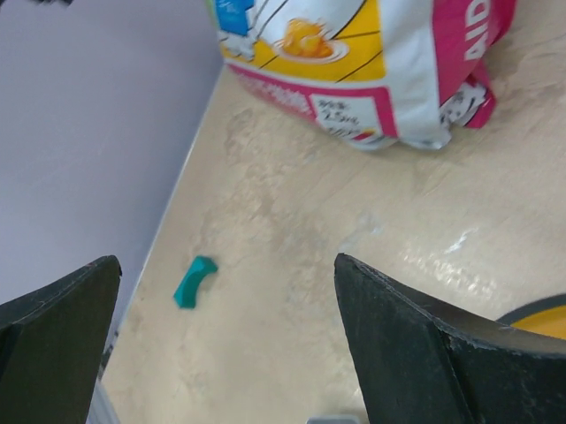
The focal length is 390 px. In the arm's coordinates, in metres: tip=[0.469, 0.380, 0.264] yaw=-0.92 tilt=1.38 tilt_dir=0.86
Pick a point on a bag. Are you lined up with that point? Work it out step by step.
Bag: at (367, 65)
Going straight down, the gripper lands at: (457, 347)
Error right in the image ≈ 0.034 m (measured in the arm's xy plane; from this camera angle, the point appears left of the landing spot)
Error up in the image ≈ 0.169 m
Image right, in the arm's axes = (cos(yaw), sin(yaw)) = (cos(-0.92), sin(-0.92)) = (0.606, -0.796)
Image up, in the arm's axes = (-sin(yaw), cos(yaw)) = (0.796, 0.606)
Move = error right × image right + error up × image up = 0.034 × (0.606, -0.796) + 0.169 × (0.796, 0.606) = (0.155, 0.075) m
Goal = tip + move = (0.469, 0.380) + (0.155, 0.075) = (0.624, 0.455) m
Distance to move = √(0.155² + 0.075²) = 0.172 m
Lined up (within 0.02 m)? 0.172 ≥ 0.02, so no
